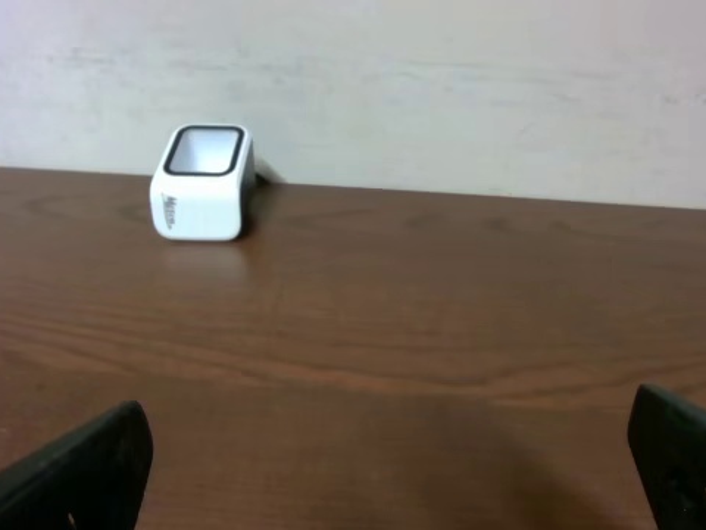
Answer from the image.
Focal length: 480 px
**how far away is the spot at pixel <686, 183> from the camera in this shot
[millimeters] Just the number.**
555

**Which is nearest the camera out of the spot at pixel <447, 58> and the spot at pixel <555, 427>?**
spot at pixel <555, 427>

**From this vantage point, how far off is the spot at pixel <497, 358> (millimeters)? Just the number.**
348

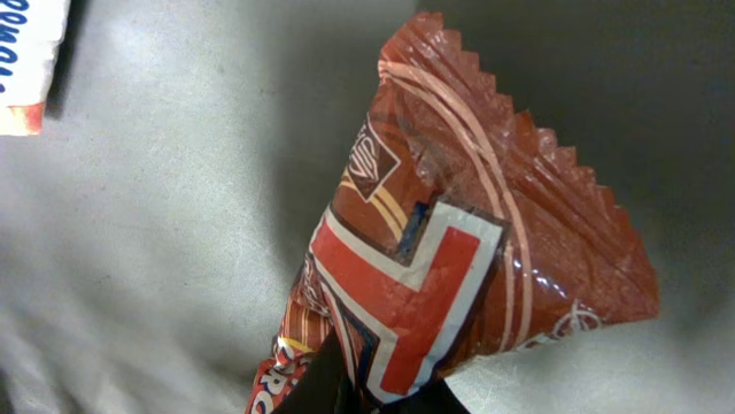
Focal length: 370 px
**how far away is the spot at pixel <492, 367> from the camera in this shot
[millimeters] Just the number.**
96

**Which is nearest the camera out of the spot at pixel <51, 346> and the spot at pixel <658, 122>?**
spot at pixel <658, 122>

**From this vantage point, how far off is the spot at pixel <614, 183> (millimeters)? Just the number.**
74

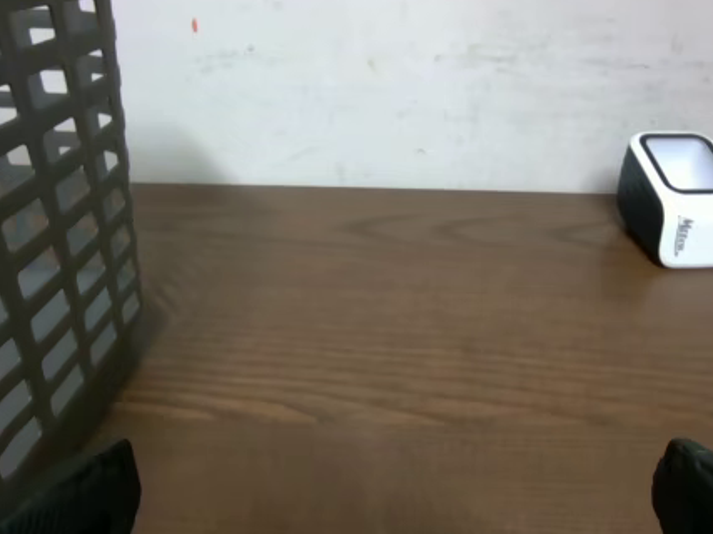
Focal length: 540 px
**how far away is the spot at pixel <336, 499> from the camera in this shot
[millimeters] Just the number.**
279

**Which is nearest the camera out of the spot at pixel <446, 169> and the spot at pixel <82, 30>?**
spot at pixel <82, 30>

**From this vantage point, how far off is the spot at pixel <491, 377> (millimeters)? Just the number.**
351

